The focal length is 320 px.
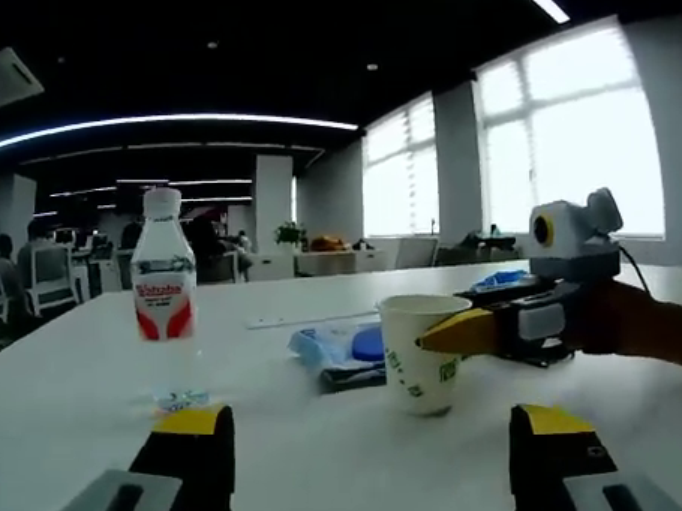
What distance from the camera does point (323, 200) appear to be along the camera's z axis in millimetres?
6221

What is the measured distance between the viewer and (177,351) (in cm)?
21.2

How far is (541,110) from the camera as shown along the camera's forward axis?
2.162 metres

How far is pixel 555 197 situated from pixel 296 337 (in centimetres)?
261.5

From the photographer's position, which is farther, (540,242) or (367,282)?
(367,282)

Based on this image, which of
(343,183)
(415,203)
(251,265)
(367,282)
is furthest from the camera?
(343,183)

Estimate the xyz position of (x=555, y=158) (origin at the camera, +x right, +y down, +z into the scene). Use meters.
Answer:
(1.751, -0.835, 2.112)

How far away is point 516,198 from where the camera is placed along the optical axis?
255.0cm

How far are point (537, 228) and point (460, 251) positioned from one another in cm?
251.5

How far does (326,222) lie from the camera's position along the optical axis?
617.7cm

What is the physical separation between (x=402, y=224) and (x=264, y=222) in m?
2.890

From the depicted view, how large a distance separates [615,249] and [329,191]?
609.0 centimetres

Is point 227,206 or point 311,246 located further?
point 227,206

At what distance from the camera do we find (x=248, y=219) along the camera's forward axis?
20.036 feet

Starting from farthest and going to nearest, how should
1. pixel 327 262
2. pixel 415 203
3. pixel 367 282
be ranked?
pixel 415 203, pixel 327 262, pixel 367 282

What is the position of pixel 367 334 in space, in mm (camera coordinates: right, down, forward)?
(31, 94, 366)

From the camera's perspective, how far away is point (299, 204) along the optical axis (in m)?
6.585

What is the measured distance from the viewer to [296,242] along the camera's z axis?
12.638 ft

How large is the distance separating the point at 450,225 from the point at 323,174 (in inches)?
137.90

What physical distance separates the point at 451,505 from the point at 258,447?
0.129 m

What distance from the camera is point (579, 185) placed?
1.926 metres

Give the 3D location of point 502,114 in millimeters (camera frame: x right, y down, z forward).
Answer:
(1533, -1397, 2585)

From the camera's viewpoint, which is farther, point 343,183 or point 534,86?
point 343,183
